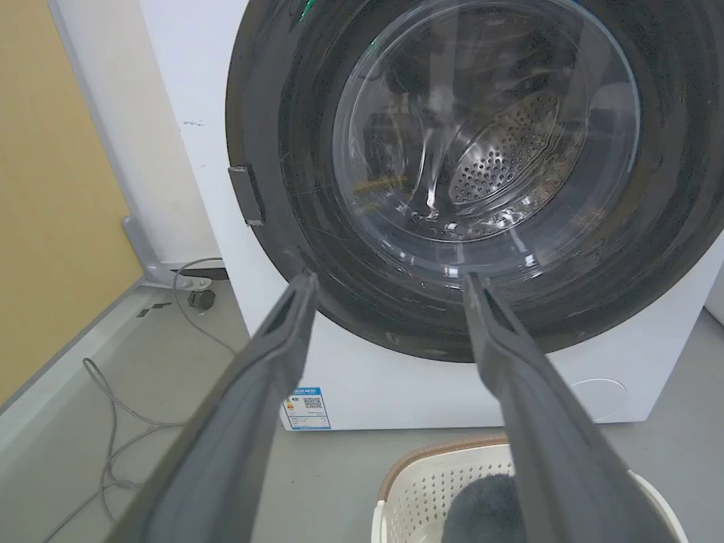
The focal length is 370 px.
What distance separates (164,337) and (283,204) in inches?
29.59

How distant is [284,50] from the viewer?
308mm

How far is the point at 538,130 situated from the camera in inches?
15.19

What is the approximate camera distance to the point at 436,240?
457 millimetres

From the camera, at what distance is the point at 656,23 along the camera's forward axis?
25.9 centimetres

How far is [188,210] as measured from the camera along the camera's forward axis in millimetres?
1022

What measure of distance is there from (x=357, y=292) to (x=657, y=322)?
396mm

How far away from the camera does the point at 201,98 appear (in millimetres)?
363

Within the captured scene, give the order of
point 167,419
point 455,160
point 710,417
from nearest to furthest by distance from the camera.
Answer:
point 455,160, point 710,417, point 167,419

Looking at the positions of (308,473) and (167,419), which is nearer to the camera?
(308,473)

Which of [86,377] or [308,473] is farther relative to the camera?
[86,377]

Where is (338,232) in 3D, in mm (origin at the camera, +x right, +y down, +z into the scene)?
(-26, -43, 416)

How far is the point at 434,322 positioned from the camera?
0.44 m

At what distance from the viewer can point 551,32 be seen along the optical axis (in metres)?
0.32

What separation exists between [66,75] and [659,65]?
3.562ft

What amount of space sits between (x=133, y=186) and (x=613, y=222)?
109.6 centimetres

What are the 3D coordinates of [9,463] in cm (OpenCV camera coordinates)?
(-65.8, 35.9, 71.7)

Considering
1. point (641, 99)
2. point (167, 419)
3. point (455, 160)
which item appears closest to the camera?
point (641, 99)

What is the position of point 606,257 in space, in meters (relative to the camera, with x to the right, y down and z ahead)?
(0.263, -0.015, 0.372)

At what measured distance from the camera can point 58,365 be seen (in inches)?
33.81

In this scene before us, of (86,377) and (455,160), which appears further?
(86,377)

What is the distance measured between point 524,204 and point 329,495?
51.3 cm

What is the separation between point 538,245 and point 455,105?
7.60 inches
